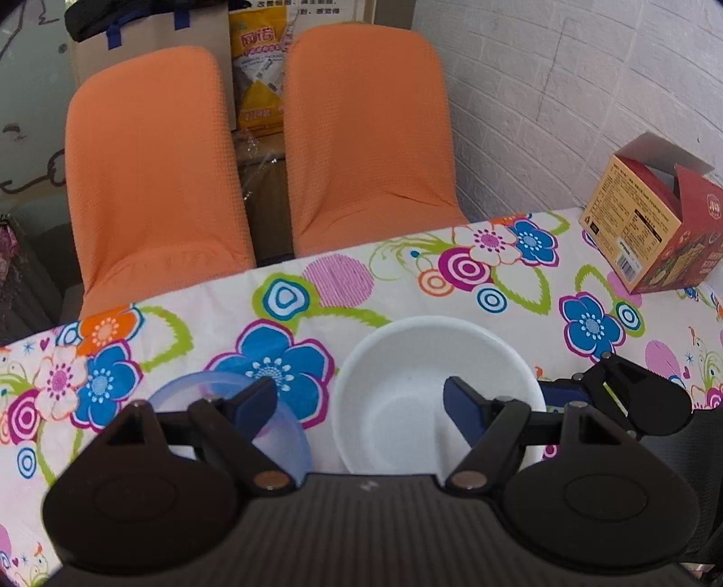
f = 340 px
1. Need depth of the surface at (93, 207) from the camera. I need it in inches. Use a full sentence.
The surface at (93, 207) is at a depth of 18.1 in.
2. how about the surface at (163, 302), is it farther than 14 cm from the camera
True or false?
true
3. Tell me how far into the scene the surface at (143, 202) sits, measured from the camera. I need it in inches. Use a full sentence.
The z-distance from the camera to the surface at (143, 202) is 20.0 in.
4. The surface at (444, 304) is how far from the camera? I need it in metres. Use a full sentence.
From the viewpoint of this photo, the surface at (444, 304) is 0.265 m away.
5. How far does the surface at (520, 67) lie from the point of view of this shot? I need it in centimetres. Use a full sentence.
Seen from the camera, the surface at (520, 67) lies at a depth of 56.7 cm.
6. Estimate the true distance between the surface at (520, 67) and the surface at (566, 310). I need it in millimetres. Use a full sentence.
The straight-line distance between the surface at (520, 67) and the surface at (566, 310) is 623 mm.
